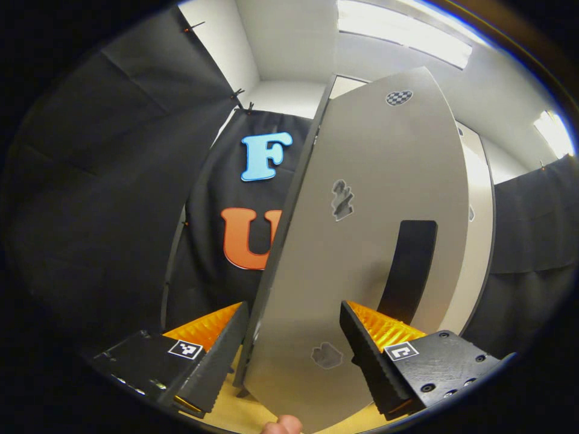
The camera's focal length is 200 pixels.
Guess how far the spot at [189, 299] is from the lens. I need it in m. 0.812 m
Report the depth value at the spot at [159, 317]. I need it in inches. 27.3 in
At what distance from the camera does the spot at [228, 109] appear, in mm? 867 mm
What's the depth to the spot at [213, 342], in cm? 7.8 cm
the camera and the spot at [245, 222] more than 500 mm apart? Yes
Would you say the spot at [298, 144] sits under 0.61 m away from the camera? No
